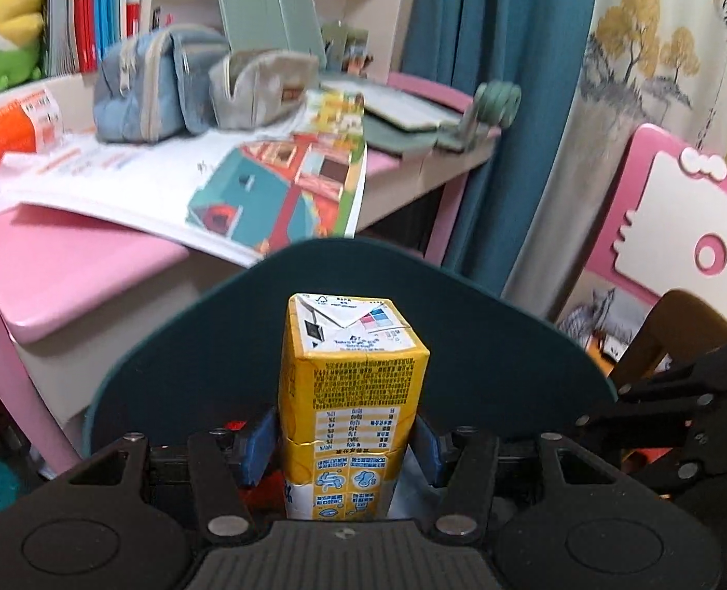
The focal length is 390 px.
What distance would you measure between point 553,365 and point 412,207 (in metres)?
1.041

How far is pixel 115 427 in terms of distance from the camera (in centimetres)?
11.9

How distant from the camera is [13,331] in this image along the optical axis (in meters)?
0.137

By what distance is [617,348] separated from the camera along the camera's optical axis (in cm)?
70.3

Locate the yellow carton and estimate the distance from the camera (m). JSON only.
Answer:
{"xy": [350, 388], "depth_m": 0.111}

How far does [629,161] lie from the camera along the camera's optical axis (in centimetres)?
76.3

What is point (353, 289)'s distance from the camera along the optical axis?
0.258m

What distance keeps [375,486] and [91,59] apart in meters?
0.545

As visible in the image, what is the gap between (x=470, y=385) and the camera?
0.263m

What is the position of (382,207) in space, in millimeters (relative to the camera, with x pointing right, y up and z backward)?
(25, 112, -489)

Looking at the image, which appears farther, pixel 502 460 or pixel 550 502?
pixel 502 460

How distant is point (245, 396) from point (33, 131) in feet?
1.133

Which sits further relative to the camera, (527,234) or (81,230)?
(527,234)

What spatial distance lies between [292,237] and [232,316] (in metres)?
0.081

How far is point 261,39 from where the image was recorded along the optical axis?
61.8 centimetres

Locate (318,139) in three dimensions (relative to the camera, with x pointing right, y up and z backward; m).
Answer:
(-0.039, 0.138, -0.325)

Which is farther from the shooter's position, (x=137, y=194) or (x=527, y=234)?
(x=527, y=234)

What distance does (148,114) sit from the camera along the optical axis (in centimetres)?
25.2
